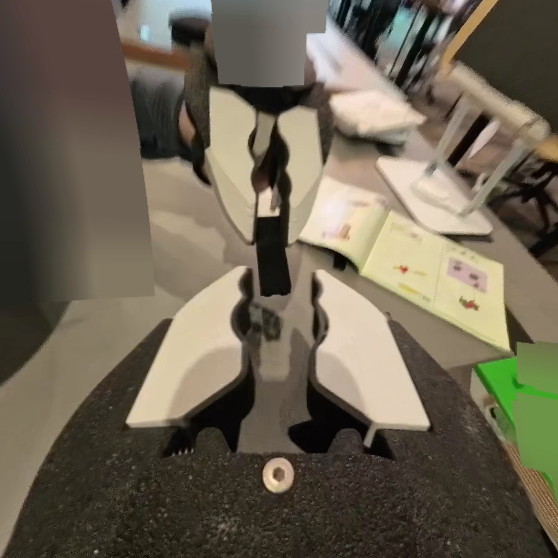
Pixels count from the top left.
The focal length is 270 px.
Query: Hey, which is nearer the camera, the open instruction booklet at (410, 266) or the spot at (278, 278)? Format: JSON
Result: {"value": "spot at (278, 278)"}
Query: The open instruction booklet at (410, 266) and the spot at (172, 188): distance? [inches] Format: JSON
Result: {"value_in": 14.0}
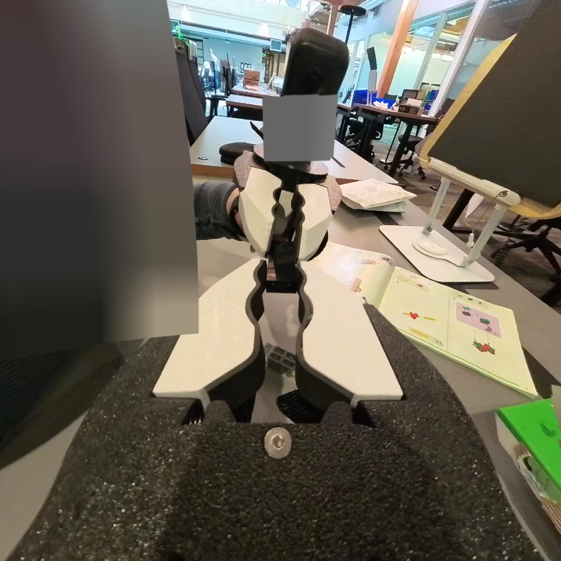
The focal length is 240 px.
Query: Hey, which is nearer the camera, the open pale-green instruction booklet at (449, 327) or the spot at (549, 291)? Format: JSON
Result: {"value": "open pale-green instruction booklet at (449, 327)"}
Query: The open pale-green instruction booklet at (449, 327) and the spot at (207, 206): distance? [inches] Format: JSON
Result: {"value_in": 15.3}
